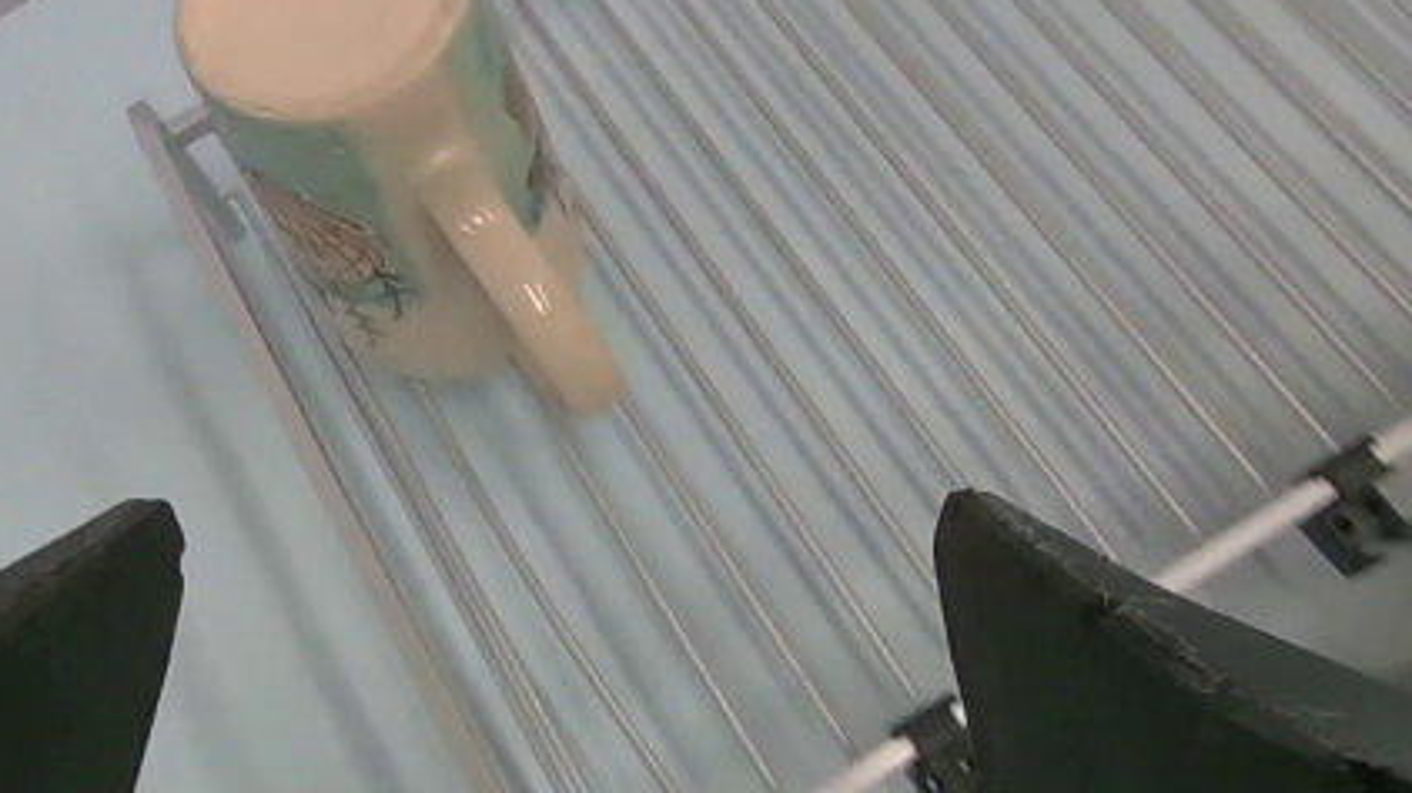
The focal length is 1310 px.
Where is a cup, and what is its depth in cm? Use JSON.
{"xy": [353, 71], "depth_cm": 30.5}
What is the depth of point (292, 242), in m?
0.368
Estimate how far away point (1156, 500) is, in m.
0.415
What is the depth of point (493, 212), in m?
0.338
